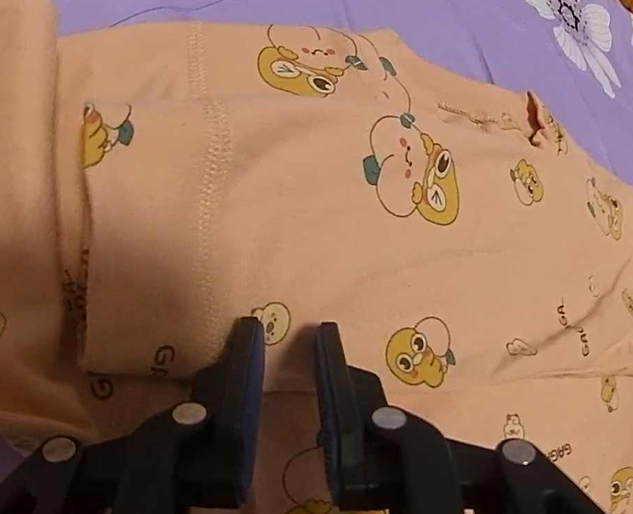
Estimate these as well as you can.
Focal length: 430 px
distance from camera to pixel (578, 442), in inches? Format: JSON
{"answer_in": 6.1}
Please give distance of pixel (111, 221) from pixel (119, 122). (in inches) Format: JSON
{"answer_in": 1.1}
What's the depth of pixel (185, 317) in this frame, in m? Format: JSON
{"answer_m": 0.100}
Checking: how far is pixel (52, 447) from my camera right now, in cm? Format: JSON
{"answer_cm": 6.4}
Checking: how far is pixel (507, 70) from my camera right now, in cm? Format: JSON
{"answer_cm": 25.2}
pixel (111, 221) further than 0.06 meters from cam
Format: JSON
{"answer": true}
